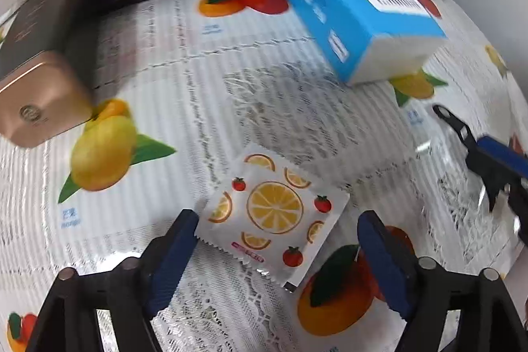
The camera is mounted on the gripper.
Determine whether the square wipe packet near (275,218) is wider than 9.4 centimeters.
no
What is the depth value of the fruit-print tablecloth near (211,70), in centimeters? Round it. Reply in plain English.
Along the camera's viewing axis, the fruit-print tablecloth near (211,70) is 16 centimeters out.
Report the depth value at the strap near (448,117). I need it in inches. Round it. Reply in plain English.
The strap near (448,117) sits 6 inches from the camera.
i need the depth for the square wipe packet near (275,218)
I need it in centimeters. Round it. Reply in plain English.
The z-distance from the camera to the square wipe packet near (275,218) is 13 centimeters.
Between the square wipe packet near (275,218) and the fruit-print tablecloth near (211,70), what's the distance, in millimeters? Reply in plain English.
The actual distance between the square wipe packet near (275,218) and the fruit-print tablecloth near (211,70) is close to 106 millimeters.
